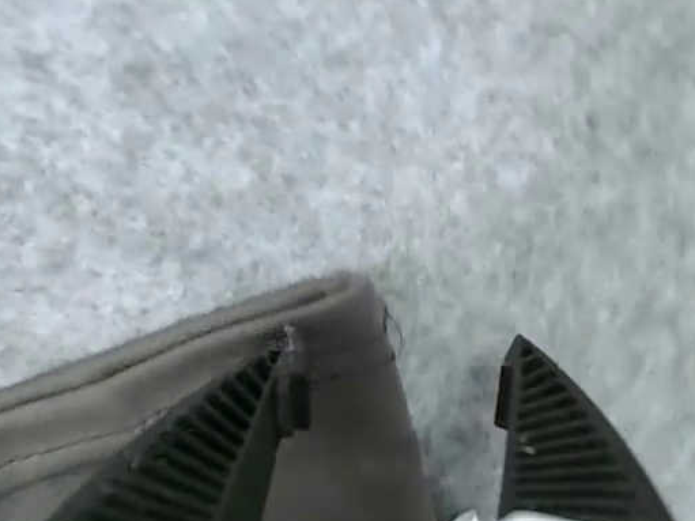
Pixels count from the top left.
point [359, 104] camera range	12.0 cm.
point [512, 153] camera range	12.9 cm.
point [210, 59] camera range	11.3 cm.
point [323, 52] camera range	11.7 cm.
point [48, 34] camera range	10.6 cm.
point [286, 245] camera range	12.5 cm.
